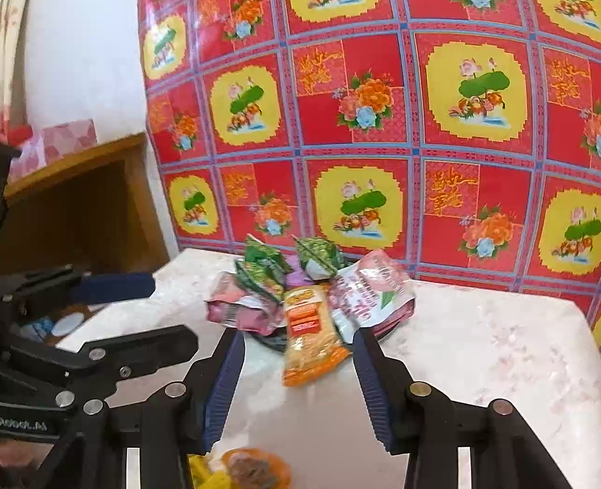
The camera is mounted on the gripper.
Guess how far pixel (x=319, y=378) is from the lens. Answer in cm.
Roughly 22.3 centimeters
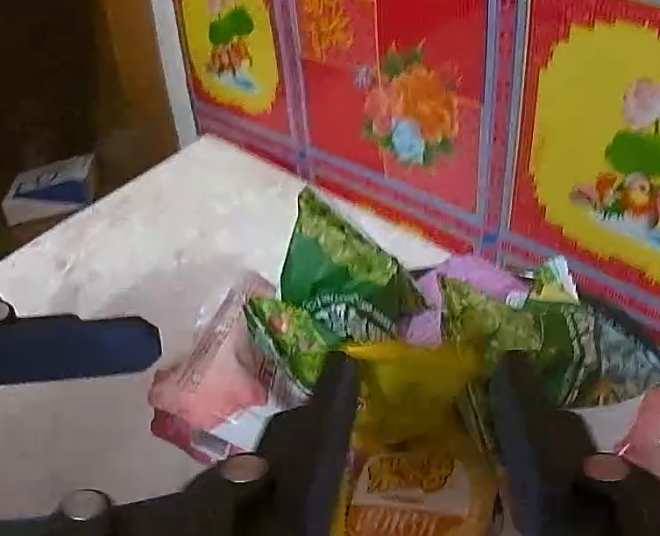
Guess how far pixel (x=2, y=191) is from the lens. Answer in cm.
Roughly 66.5 centimeters
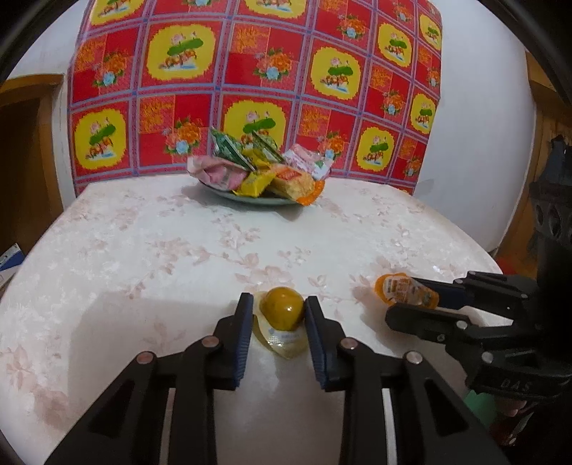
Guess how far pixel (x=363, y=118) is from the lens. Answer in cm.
Roughly 39.9 centimeters
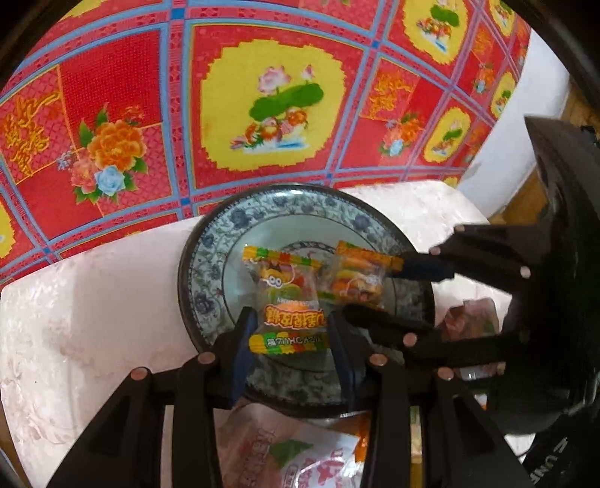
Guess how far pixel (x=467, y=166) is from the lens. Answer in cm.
Roughly 38.8 centimeters
